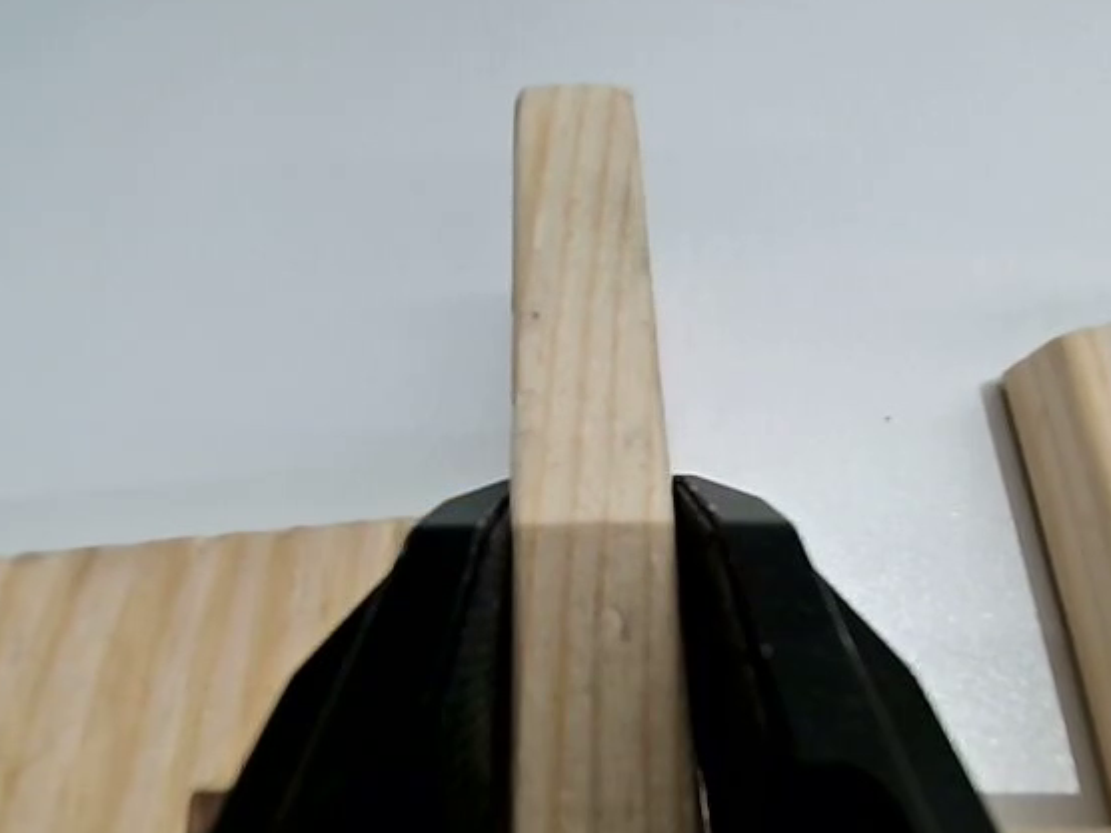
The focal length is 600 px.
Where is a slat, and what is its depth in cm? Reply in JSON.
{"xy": [578, 280], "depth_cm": 9.3}
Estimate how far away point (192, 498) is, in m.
0.12
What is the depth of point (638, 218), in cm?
9.7
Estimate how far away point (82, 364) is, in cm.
13.3
